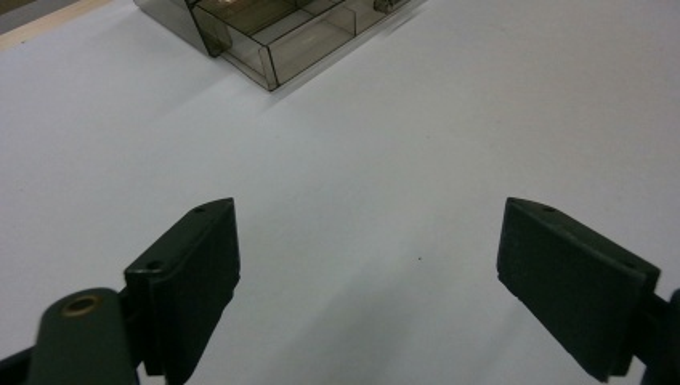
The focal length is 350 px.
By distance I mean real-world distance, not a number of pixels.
As the crow flies, the spot at (291,246) to the spot at (509,137) is 13.1 cm.
Seen from the camera, the spot at (262,226) lies at a depth of 17.2 cm.
Measured from the camera, the closer of the spot at (392,249) and the spot at (453,130) is the spot at (392,249).
The camera's distance to the spot at (291,246) is greater than its distance to the spot at (77,331) by 11.1 cm.
The spot at (392,249) lies at a distance from the spot at (587,190) of about 10.0 cm.
The camera is separated from the spot at (587,190) by 16.7 cm.
Along the camera's viewing axis, the spot at (509,137) is 19.1 cm out.
